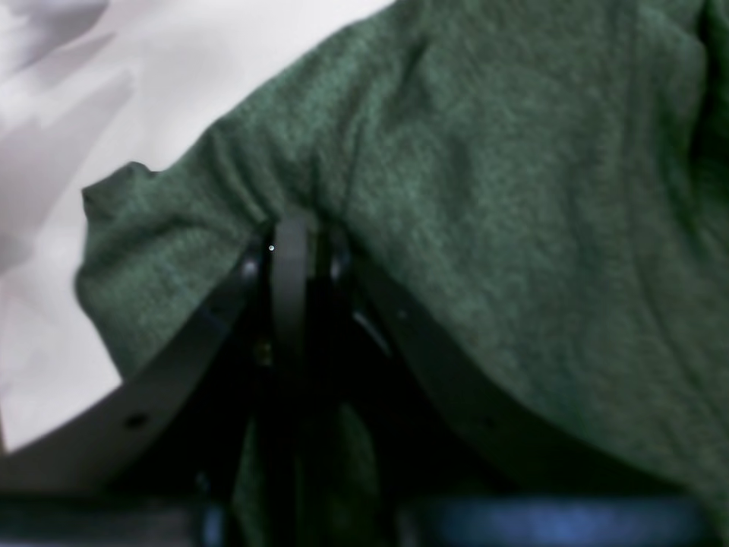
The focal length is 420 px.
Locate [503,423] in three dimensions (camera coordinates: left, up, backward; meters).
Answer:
(-0.019, -0.020, -0.058)

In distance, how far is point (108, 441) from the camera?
49 millimetres

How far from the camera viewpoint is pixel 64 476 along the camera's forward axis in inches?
1.71

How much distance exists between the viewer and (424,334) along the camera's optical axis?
77mm

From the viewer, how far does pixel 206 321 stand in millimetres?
77

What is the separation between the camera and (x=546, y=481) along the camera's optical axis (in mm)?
49

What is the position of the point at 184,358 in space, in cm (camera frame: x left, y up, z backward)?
(3.0, -1.4, -6.7)

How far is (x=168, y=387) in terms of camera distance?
0.060 m

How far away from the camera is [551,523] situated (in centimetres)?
3.8

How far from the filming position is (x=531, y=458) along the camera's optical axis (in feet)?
0.172

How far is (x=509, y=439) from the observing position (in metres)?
0.055
